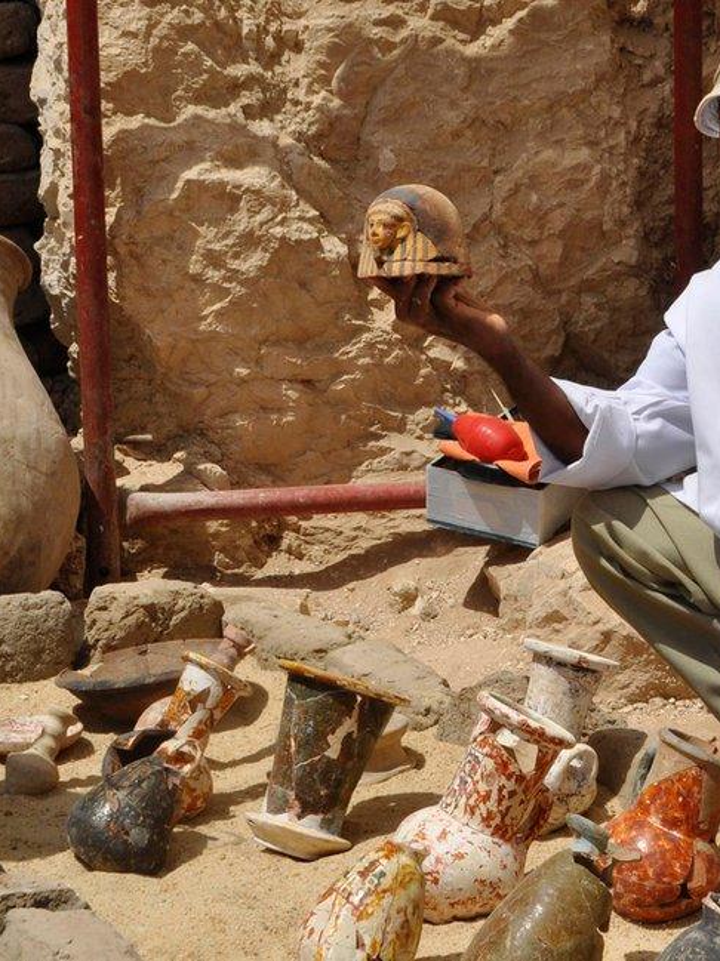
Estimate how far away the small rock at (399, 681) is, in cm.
469.1
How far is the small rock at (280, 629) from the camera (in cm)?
510.2
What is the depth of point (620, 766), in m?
4.04
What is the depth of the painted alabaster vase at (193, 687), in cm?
402.0
